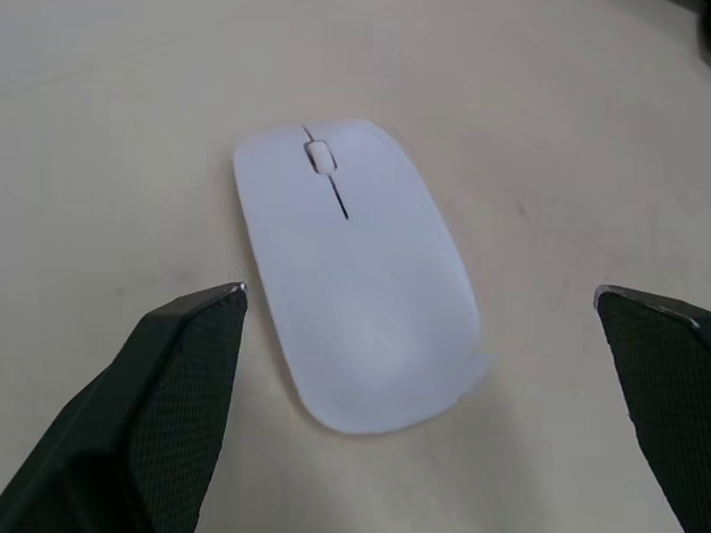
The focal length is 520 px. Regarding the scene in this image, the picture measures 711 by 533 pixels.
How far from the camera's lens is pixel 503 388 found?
136 mm

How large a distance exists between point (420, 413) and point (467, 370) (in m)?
0.017

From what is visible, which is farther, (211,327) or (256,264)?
(256,264)

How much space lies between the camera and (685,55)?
0.731ft

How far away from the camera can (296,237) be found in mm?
157

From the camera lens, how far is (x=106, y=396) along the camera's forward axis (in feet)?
0.204

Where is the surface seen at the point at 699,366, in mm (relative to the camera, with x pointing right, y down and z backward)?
(47, 14, -68)

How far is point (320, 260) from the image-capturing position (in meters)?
0.152

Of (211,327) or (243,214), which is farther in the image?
(243,214)

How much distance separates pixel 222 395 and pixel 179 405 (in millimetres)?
18

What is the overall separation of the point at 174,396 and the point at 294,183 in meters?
0.109

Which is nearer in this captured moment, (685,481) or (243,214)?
(685,481)

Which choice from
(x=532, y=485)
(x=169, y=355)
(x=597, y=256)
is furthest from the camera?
(x=597, y=256)

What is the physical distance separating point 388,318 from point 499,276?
1.60 inches

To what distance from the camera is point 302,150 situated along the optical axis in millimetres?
178

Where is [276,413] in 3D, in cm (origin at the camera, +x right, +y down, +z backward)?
(-2.0, 3.8, -13.4)

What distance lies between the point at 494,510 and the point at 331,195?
100 millimetres

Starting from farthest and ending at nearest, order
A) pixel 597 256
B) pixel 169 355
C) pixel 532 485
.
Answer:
pixel 597 256, pixel 532 485, pixel 169 355

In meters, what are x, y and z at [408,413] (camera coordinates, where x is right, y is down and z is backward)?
(0.014, 0.038, -0.134)

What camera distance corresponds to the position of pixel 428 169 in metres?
0.182

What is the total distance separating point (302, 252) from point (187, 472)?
0.088m

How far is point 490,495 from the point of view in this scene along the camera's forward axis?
122mm

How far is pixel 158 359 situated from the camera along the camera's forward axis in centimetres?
6.8
